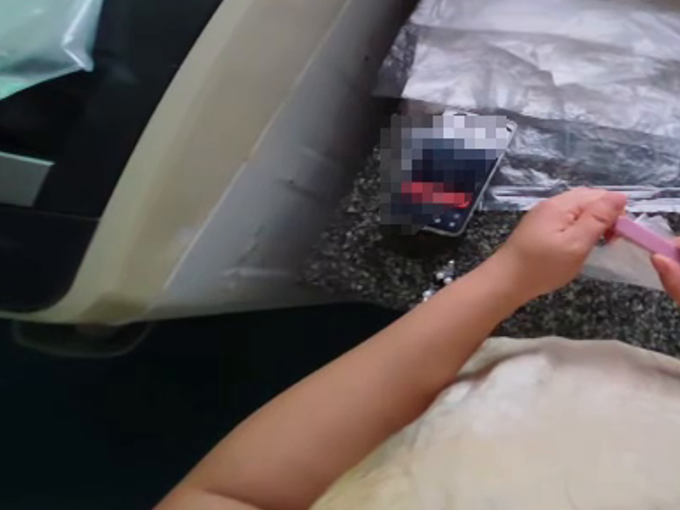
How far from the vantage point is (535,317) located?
1.723 ft

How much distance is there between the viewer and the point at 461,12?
53.7cm

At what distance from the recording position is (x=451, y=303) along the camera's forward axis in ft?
1.161

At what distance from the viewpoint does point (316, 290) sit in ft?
1.971

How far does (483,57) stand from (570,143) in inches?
6.03

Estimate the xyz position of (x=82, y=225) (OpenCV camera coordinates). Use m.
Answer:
(-0.169, -0.035, 0.484)

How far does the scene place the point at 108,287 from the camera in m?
0.506

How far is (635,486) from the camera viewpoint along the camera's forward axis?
215 millimetres

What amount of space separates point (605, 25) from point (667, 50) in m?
0.076

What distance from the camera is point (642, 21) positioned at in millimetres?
463

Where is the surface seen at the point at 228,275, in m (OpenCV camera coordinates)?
(-0.097, 0.019, 0.628)

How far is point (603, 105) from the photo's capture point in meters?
0.497

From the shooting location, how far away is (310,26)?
0.506 m

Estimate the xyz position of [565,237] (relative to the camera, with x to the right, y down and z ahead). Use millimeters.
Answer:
(126, -6, 320)
